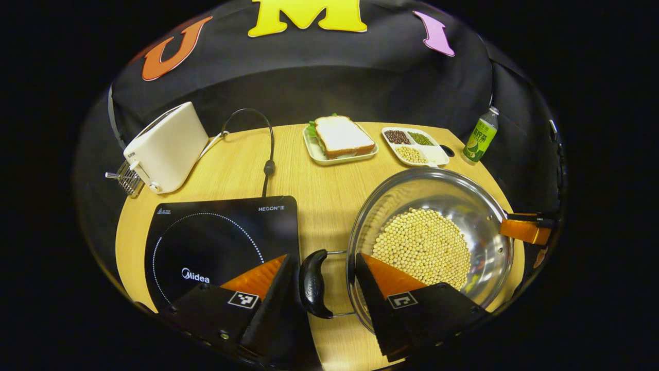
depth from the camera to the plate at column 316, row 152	339 mm.
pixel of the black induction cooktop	column 216, row 237
